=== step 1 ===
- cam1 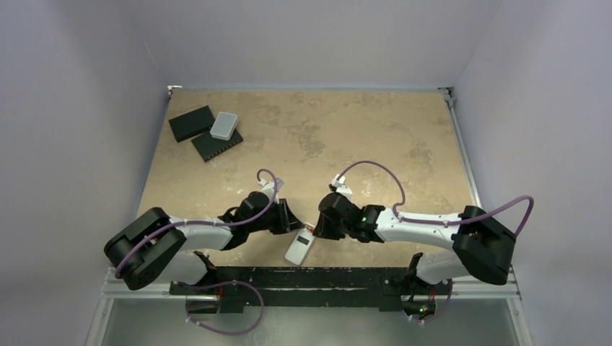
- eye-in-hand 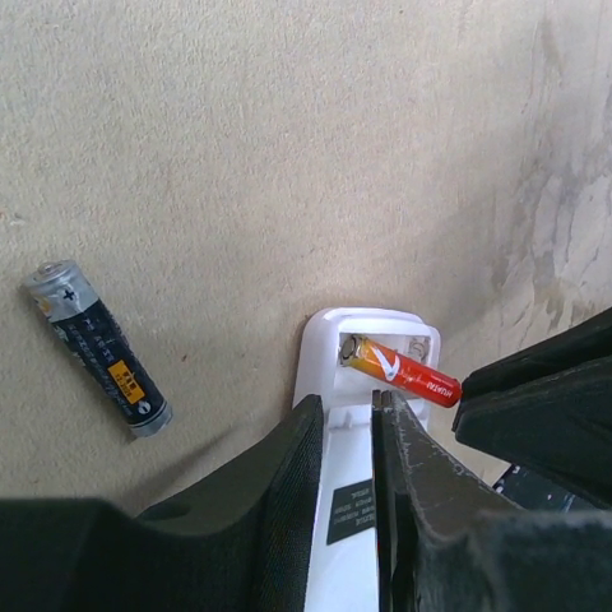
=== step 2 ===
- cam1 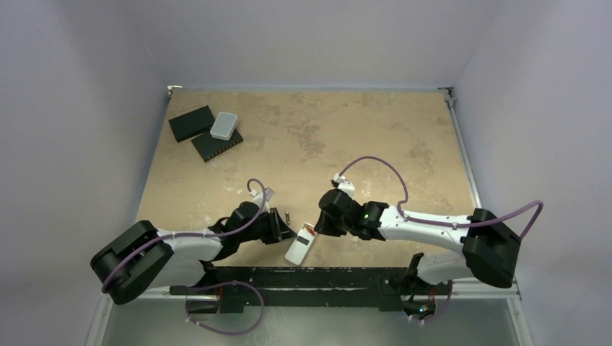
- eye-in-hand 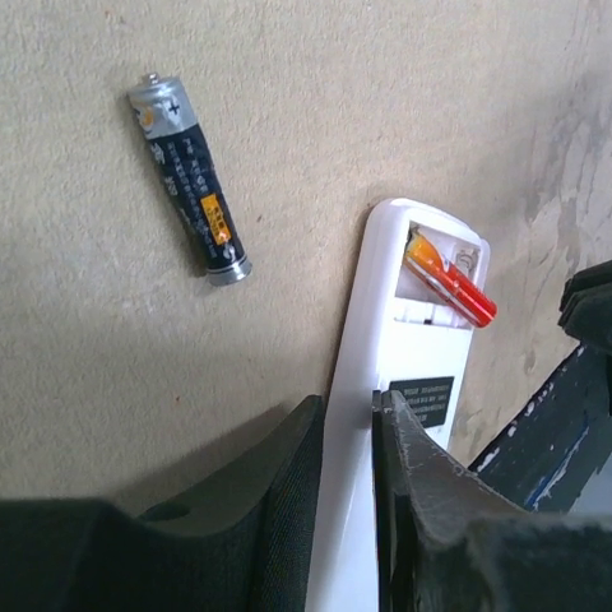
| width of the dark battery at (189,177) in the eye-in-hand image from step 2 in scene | 0.010 m |
